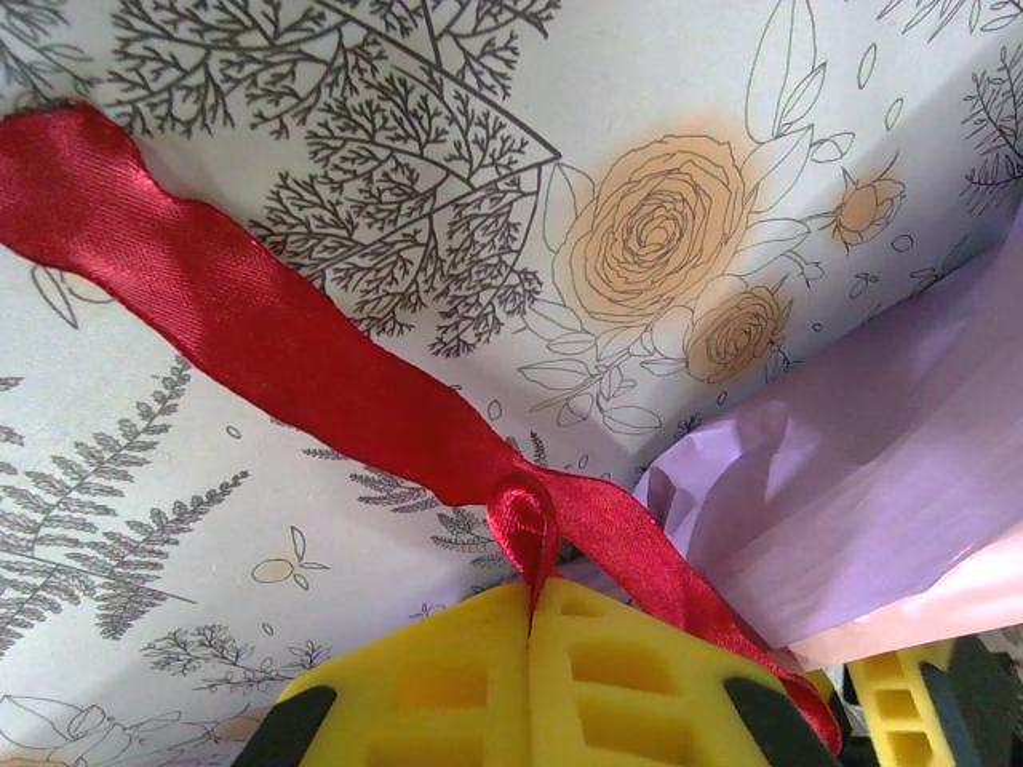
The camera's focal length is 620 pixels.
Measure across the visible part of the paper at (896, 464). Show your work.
Actual size ≈ 5.7 cm
Opposite edges: (824, 351), (958, 560)
Apparent size = √((958 − 824)² + (560 − 351)²) = 248 px
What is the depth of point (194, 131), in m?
0.075
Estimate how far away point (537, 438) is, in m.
0.140
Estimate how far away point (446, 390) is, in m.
0.111
